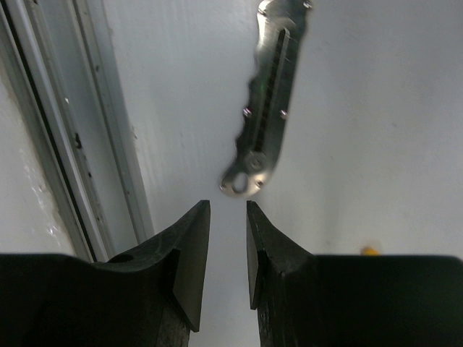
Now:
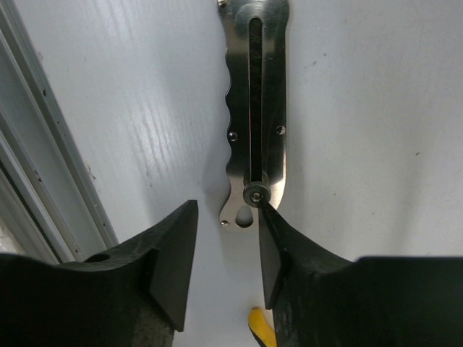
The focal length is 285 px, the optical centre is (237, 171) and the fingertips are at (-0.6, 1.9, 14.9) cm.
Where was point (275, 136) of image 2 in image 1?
[278, 119]
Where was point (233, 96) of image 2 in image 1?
[255, 83]
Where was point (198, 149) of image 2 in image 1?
[221, 116]
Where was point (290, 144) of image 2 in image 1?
[287, 125]
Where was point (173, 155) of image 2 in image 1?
[206, 120]
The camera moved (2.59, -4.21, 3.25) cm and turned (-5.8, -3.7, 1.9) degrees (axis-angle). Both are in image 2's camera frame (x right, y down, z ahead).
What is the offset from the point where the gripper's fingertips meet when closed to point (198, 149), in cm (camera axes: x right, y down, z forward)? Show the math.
Match in image 1: (221, 116)
Lens distortion: small
Corrected for the turn = (221, 116) rotated by (5.8, 3.7, -1.9) degrees = (237, 86)
Parallax in y = 86 - 149 = -63 px
Pixels from centre = 86 - 171 = -85 px
Depth = (focal length * move down - pixels from centre * move ahead) / parallax = (285 * (-4.21) - (-85) * 3.25) / (-63) = (-1199.85 - (-276.25)) / (-63) = -923.6 / (-63) = 14.7 cm
Right of the camera = (x - centre x) * depth / focal length = (198 - 237) * 14.7 / 285 = -2.0 cm
Down from the camera = (y - centre y) * depth / focal length = (149 - 171) * 14.7 / 285 = -1.1 cm
Offset = (right, down, depth) - fingertips = (-2.0, -1.1, 14.7) - (-0.6, 1.9, 14.9) = (-1.4, -3.0, -0.2) cm
Would the fingertips close on that exact spot? no
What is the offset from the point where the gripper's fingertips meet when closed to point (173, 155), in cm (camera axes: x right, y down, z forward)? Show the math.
Match in image 1: (206, 120)
Lens distortion: small
Corrected for the turn = (206, 120) rotated by (5.8, 3.7, -1.9) degrees = (222, 91)
Parallax in y = 91 - 155 = -64 px
Pixels from centre = 91 - 171 = -80 px
Depth = (focal length * move down - pixels from centre * move ahead) / parallax = (285 * (-4.21) - (-80) * 3.25) / (-64) = (-1199.85 - (-260)) / (-64) = -939.85 / (-64) = 14.7 cm
Right of the camera = (x - centre x) * depth / focal length = (173 - 237) * 14.7 / 285 = -3.3 cm
Down from the camera = (y - centre y) * depth / focal length = (155 - 171) * 14.7 / 285 = -0.8 cm
Offset = (right, down, depth) - fingertips = (-3.3, -0.8, 14.7) - (-0.6, 1.9, 14.9) = (-2.7, -2.7, -0.2) cm
Would the fingertips close on that exact spot? no
